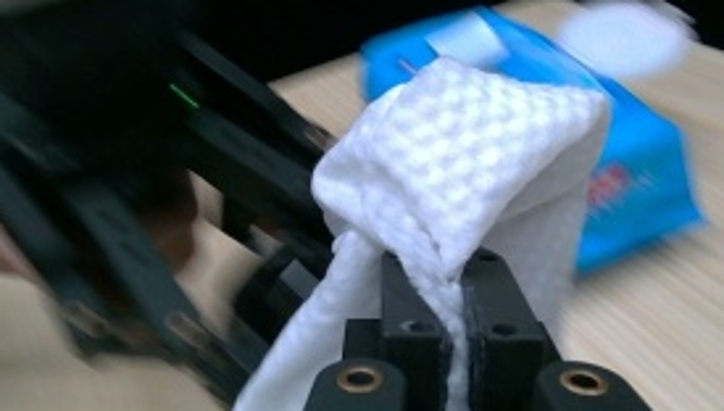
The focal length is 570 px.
Of the surface at x=185, y=54 and the white textured wipe at pixel x=456, y=154, the more remote from the camera is the surface at x=185, y=54.
The z-distance from the camera to the surface at x=185, y=111 is 0.164 metres.
From the viewpoint of this photo, the surface at x=601, y=314 is 0.277 metres away.
The distance between the camera and the surface at x=190, y=106 comes out to 0.165 metres.
